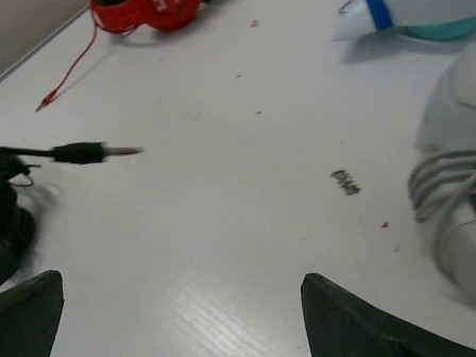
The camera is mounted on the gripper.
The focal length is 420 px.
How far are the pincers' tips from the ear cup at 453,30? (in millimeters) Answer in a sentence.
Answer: I estimate 357 millimeters.
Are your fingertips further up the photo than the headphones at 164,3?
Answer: No.
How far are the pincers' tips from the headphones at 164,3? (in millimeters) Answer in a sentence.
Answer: I estimate 448 millimeters.
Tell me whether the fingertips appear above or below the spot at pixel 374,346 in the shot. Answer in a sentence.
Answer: The fingertips appear above the spot at pixel 374,346 in the shot.
